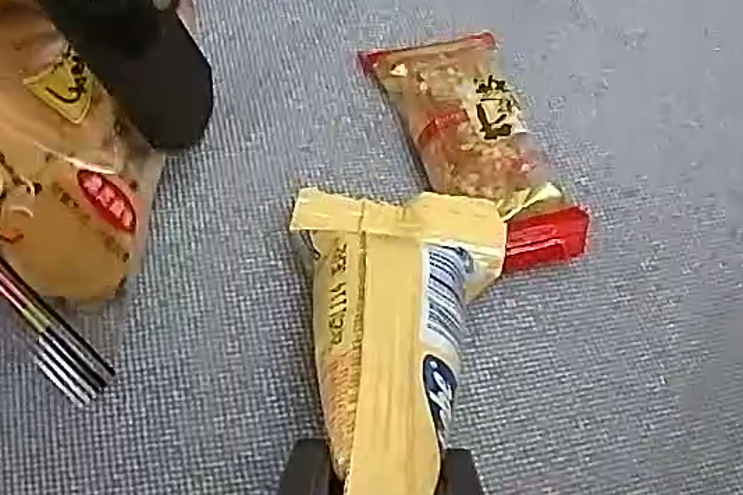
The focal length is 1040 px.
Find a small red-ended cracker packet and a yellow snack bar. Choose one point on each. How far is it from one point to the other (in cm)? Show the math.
Small red-ended cracker packet: pixel (473, 143), depth ≈ 21.1 cm
Yellow snack bar: pixel (383, 351), depth ≈ 14.3 cm
Offset across the image ≈ 3.9 cm
Depth offset = 21.1 − 14.3 = 6.8 cm
Total distance = √(offset across the image² + depth offset²) = √(3.9² + 6.8²) = 7.8 cm
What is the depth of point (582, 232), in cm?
20.5
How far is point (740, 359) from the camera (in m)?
0.200
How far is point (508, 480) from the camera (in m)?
0.179
